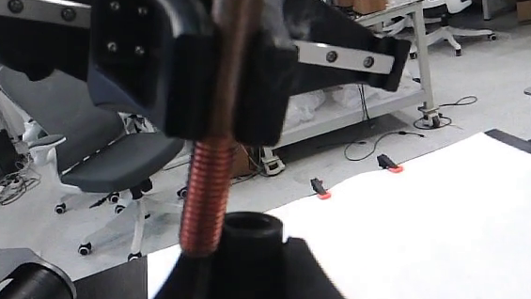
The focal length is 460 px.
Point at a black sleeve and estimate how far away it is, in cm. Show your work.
Position in the image: (245, 294)
Opposite edges: (210, 286), (283, 291)
Span in the image = √((283 − 210)² + (291 − 286)²) = 73 px
Physical span ≈ 1.7 cm
Distance from the camera = focal length × physical span / span in the image = 460 × 1.7 / 73 = 10.7 cm
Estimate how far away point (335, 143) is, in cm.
259.3
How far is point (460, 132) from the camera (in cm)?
231.2
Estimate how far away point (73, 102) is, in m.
2.209
